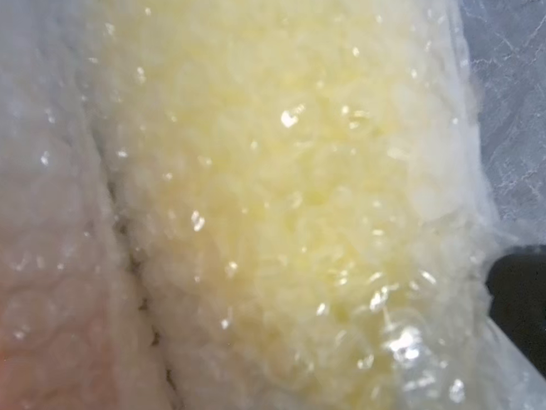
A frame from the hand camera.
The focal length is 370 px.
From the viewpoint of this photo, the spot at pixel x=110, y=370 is 118 millimetres away.
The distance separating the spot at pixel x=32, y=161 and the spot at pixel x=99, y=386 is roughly 62 millimetres.
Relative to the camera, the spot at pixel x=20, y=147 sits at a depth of 122 millimetres.
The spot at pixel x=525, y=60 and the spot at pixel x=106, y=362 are 256 millimetres apart.
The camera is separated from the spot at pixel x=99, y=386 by 116 millimetres.
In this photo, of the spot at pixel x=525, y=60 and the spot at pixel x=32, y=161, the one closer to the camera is the spot at pixel x=32, y=161.
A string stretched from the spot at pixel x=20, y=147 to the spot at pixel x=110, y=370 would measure 64 millimetres.
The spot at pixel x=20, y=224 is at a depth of 119 millimetres.
